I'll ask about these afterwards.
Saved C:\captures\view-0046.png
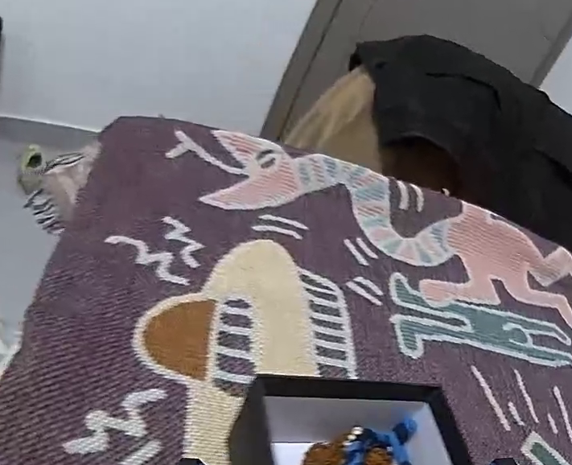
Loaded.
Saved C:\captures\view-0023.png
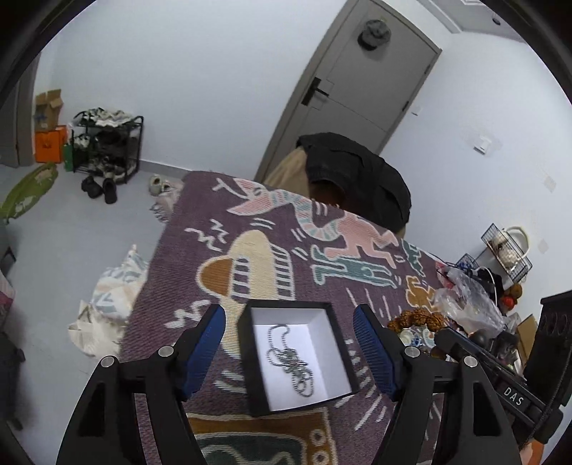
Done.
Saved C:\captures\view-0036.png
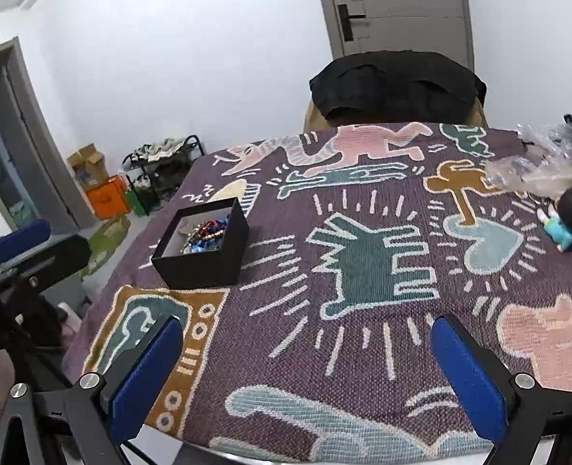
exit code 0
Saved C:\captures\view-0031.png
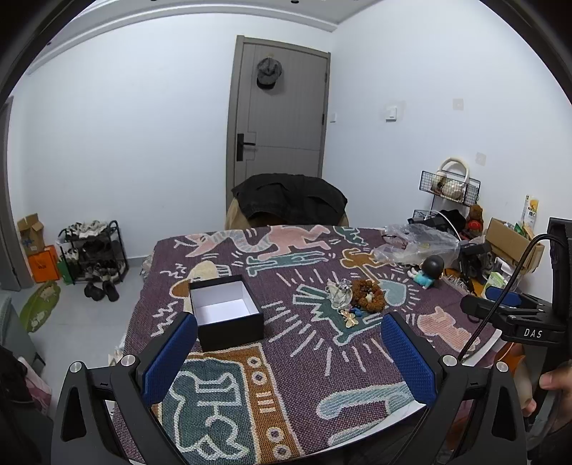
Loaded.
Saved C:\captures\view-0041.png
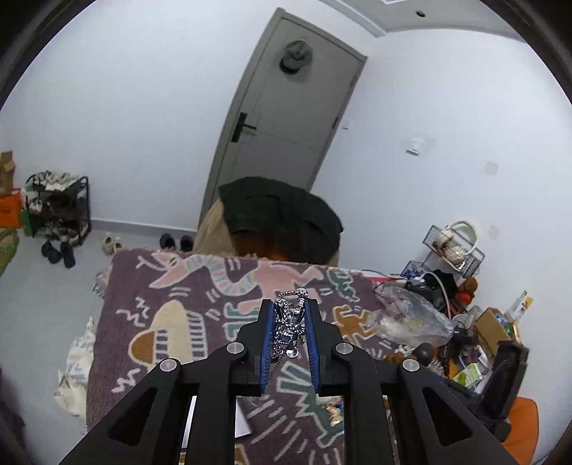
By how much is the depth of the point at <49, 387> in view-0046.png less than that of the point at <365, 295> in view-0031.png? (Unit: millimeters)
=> 203 mm
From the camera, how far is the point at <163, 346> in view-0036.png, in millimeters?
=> 95 mm
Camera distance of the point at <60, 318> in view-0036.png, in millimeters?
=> 1102 mm
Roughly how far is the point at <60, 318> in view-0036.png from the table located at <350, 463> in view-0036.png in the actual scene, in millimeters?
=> 1501 mm
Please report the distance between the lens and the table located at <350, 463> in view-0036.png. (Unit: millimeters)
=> 179 mm
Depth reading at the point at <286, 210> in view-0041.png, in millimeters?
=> 773 mm
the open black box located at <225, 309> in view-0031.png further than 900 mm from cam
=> no
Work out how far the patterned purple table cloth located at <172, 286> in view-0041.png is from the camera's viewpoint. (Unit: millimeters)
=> 427 mm
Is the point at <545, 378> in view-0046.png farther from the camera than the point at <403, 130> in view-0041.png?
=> no
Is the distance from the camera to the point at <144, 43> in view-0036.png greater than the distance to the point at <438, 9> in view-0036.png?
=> yes
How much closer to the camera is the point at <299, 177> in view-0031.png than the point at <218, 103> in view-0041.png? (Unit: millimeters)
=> 281 mm
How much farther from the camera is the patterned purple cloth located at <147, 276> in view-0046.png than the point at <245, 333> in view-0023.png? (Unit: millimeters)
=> 105 mm
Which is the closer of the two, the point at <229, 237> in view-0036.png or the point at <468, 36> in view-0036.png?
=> the point at <229, 237> in view-0036.png
